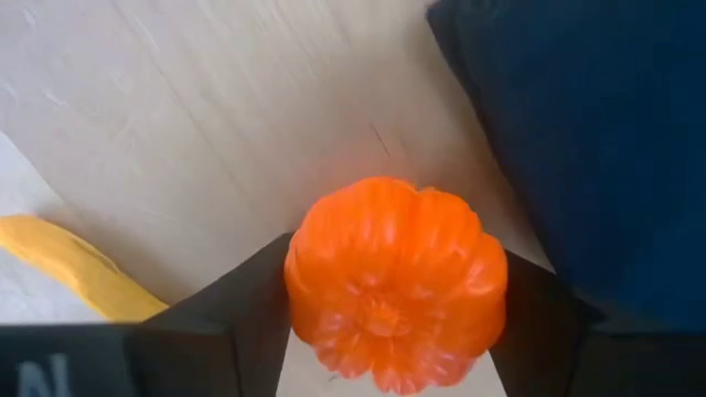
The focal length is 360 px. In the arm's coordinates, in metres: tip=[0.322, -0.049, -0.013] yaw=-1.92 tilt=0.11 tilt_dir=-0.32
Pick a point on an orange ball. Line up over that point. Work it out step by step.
Orange ball: pixel (394, 280)
Spot straight below the gripper: (386, 257)
Offset right in the picture ~ -0.002 m
Offset up in the picture ~ 0.011 m (measured in the arm's xy plane; from this camera angle, the point appears below the landing spot)
Picture right, in the arm's axes = (cos(yaw), sin(yaw)) = (cos(-1.92), sin(-1.92)) = (-0.342, -0.940)
Picture up, in the arm's axes = (-sin(yaw), cos(yaw)) = (0.940, -0.342)
Move = offset right * picture right + offset up * picture up = -0.002 * (-0.342, -0.940) + 0.011 * (0.940, -0.342) = (0.011, -0.002) m
New position = tip + move = (0.322, -0.049) + (0.011, -0.002) = (0.333, -0.051) m
Length of the move = sqrt(0.011**2 + (-0.002)**2) = 0.011 m
Lined up already (within 0.02 m)? 0.011 < 0.02, so yes
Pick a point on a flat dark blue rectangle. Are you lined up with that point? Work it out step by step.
Flat dark blue rectangle: pixel (597, 143)
Spot straight below the gripper: (386, 257)
Offset right in the picture ~ 0.045 m
Offset up in the picture ~ 0.037 m
Picture right, in the arm's axes = (cos(yaw), sin(yaw)) = (cos(-1.92), sin(-1.92)) = (-0.342, -0.940)
Picture up, in the arm's axes = (-sin(yaw), cos(yaw)) = (0.940, -0.342)
Move = offset right * picture right + offset up * picture up = 0.045 * (-0.342, -0.940) + 0.037 * (0.940, -0.342) = (0.019, -0.055) m
New position = tip + move = (0.322, -0.049) + (0.019, -0.055) = (0.341, -0.104) m
Length of the move = sqrt(0.019**2 + (-0.055)**2) = 0.058 m
Lined up (within 0.02 m)? 0.058 >= 0.02, so no
